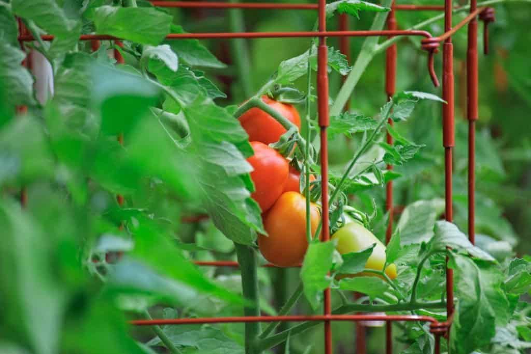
the red metal rod seen at column 251, row 36 length	0.346 m
the yellow green tomato seen at column 361, row 243 length	0.065 m
the unripe tomato seen at column 287, row 230 length	0.066 m
which nearer the unripe tomato seen at column 287, row 230 vs the vertical metal rod seen at column 388, row 187	the unripe tomato
depth to the yellow green tomato seen at column 361, row 243	0.952 m
lens-to-thick green stem seen at column 345, row 311 distance	0.953 m
